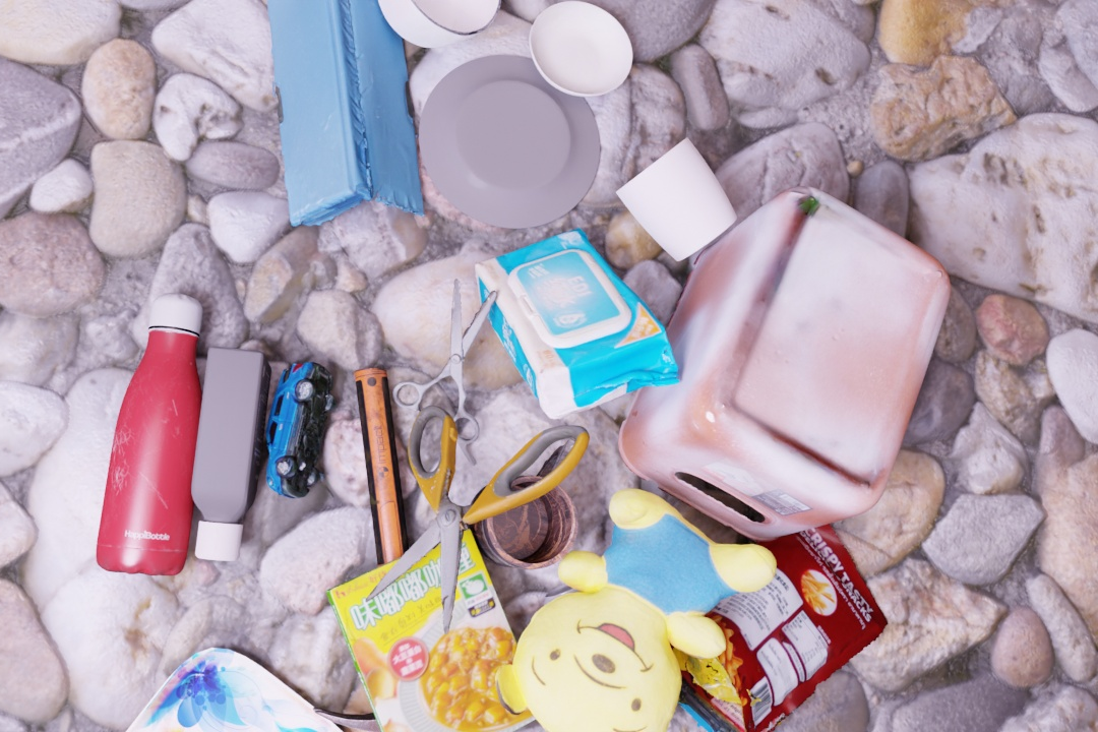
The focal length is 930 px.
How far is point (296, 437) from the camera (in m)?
0.796
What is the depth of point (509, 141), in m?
0.891
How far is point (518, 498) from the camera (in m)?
0.759
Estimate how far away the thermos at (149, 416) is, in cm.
79.5
